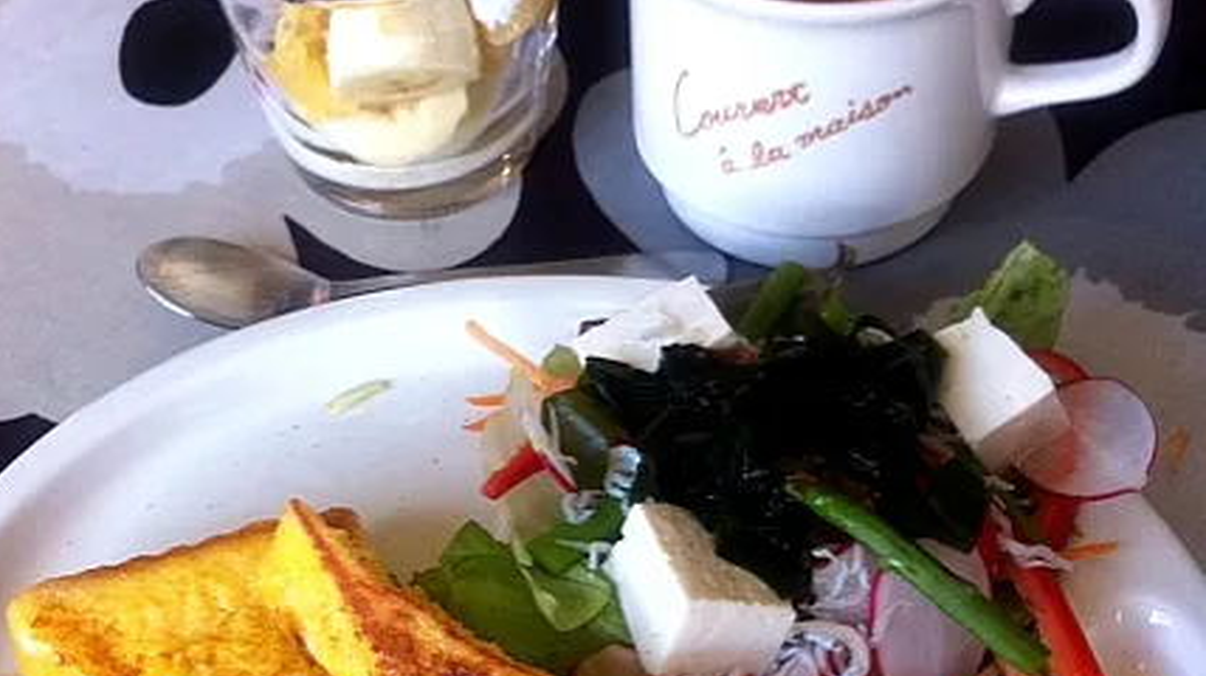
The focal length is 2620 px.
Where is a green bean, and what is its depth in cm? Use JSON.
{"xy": [928, 578], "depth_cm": 45.2}
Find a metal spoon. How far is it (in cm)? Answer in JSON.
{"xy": [297, 288], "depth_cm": 52.4}
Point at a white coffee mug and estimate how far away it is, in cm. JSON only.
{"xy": [846, 69], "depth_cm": 47.5}
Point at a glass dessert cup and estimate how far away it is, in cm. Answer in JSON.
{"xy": [404, 29], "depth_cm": 51.1}
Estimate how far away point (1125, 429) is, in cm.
47.0
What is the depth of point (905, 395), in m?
0.465
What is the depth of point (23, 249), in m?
0.554
